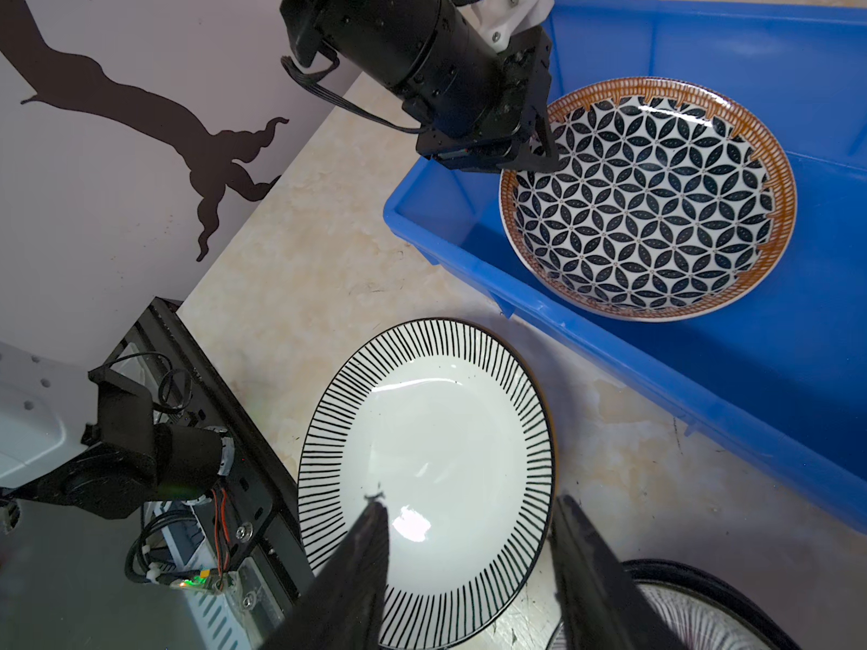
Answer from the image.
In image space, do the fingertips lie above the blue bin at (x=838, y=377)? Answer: No.
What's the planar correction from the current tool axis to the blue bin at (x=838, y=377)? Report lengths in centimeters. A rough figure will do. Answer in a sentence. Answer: The alignment correction needed for the blue bin at (x=838, y=377) in the gripper frame is 23 cm to the right and 5 cm down.
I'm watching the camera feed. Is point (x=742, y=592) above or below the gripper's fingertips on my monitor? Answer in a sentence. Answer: In the camera image, point (x=742, y=592) is below the gripper's fingertips.
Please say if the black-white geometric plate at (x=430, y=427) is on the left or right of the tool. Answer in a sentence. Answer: The lateral correction needed for the black-white geometric plate at (x=430, y=427) is to the left.
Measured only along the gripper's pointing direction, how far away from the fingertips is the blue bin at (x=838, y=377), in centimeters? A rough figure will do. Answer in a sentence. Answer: The axial distance from the jaws to the blue bin at (x=838, y=377) is 12 cm.
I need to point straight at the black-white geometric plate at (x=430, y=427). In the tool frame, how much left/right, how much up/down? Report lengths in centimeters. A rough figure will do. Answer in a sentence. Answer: To line the gripper up with the black-white geometric plate at (x=430, y=427) in its own frame, it should move 3 cm to the left and 14 cm down.
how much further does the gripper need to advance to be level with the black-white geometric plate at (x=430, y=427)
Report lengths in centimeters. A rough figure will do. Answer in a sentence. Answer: In the gripper's forward direction, the gap from the tips to the black-white geometric plate at (x=430, y=427) measures 18 cm.
